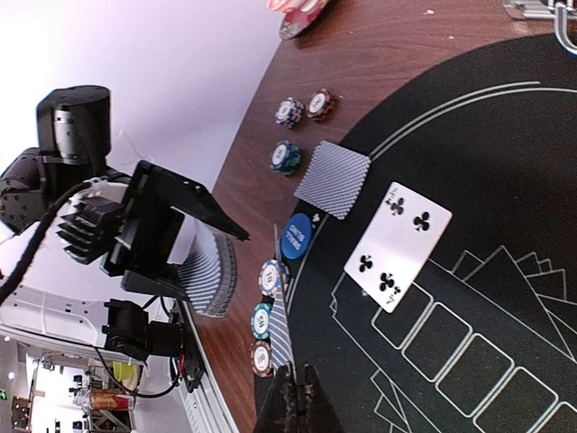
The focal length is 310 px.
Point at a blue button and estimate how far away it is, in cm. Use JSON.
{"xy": [297, 236], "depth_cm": 31.6}
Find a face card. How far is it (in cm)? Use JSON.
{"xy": [407, 225], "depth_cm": 21.7}
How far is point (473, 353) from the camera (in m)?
0.15
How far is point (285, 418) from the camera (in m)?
0.06
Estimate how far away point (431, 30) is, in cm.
24.4
